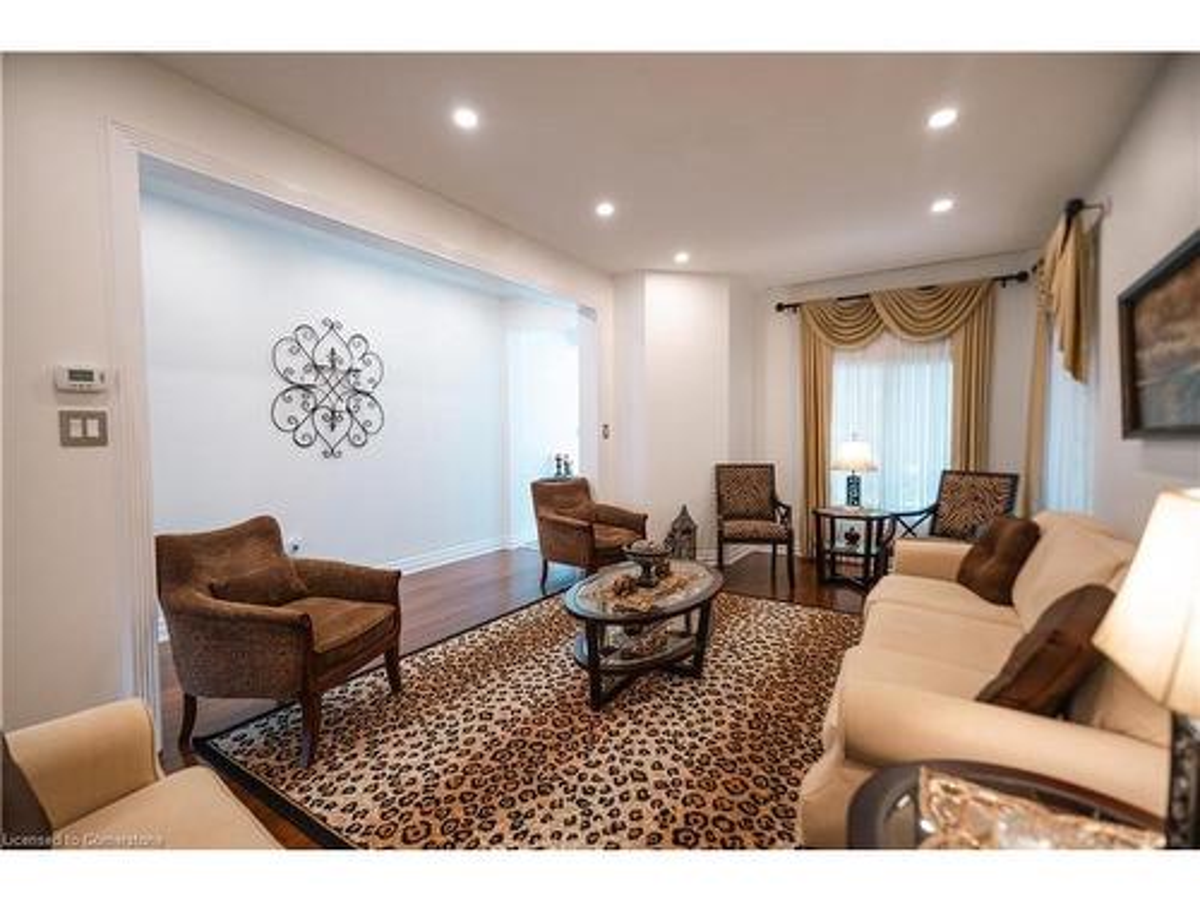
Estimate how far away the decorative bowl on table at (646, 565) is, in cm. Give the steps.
Endpoints: (647, 539), (647, 588)
Physical size ≈ 25.8 cm
Size in pixels = 588 - 539 = 49 px
Focal length ≈ 520 px
Distance = focal length · physical size / size in pixels = 520 · 25.8 / 49 = 273.8 cm
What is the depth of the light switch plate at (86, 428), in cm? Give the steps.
Endpoints: (58, 428), (108, 428)
Physical size ≈ 17.1 cm
Size in pixels = 108 - 58 = 50 px
Distance = focal length · physical size / size in pixels = 520 · 17.1 / 50 = 177.8 cm
